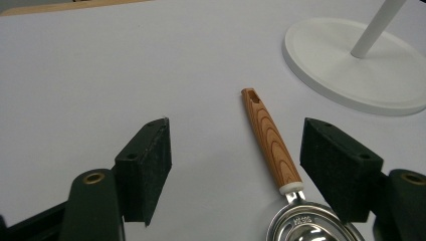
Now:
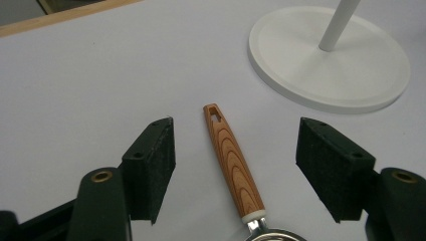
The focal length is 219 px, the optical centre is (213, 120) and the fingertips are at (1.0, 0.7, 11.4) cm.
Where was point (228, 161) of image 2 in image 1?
[267, 136]
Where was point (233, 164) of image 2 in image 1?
[272, 139]
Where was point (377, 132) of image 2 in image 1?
[407, 134]
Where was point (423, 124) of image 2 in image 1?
out of view
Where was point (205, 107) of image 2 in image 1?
[244, 90]
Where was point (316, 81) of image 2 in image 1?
[348, 82]
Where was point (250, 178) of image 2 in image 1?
[288, 153]
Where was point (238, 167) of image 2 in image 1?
[277, 142]
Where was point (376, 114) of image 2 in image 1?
[407, 118]
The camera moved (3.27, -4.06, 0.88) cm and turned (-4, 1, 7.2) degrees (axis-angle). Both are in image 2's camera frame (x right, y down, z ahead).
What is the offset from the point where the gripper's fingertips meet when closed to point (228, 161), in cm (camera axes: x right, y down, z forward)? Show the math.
Same point in image 1: (267, 136)
Lens distortion: small
Without the rotation = (267, 136) rotated by (4, -1, -7.2) degrees = (263, 114)
Parallax in y = 114 - 161 = -47 px
Pixels from centre = 114 - 120 = -6 px
Depth = (focal length * move down - pixels from centre * move ahead) / parallax = (219 * (-4.06) - (-6) * 0.88) / (-47) = (-889.14 - (-5.28)) / (-47) = -883.86 / (-47) = 18.8 cm
Right of the camera = (x - centre x) * depth / focal length = (228 - 213) * 18.8 / 219 = 1.3 cm
Down from the camera = (y - centre y) * depth / focal length = (161 - 120) * 18.8 / 219 = 3.5 cm
From the fingertips = (right, down, depth) - fingertips = (1.3, 3.5, 18.8) - (1.0, 0.7, 11.4) = (0.3, 2.8, 7.4) cm
Between the fingers? no
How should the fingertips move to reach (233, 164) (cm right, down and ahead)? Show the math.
Same point in image 1: (272, 139)
Lens distortion: small
Without the rotation = (272, 139) rotated by (4, -1, -7.2) degrees = (269, 116)
Parallax in y = 116 - 164 = -48 px
Pixels from centre = 116 - 120 = -4 px
Depth = (focal length * move down - pixels from centre * move ahead) / parallax = (219 * (-4.06) - (-4) * 0.88) / (-48) = (-889.14 - (-3.52)) / (-48) = -885.62 / (-48) = 18.5 cm
Right of the camera = (x - centre x) * depth / focal length = (233 - 213) * 18.5 / 219 = 1.7 cm
Down from the camera = (y - centre y) * depth / focal length = (164 - 120) * 18.5 / 219 = 3.7 cm
From the fingertips = (right, down, depth) - fingertips = (1.7, 3.7, 18.5) - (1.0, 0.7, 11.4) = (0.7, 3.0, 7.1) cm
Between the fingers? no
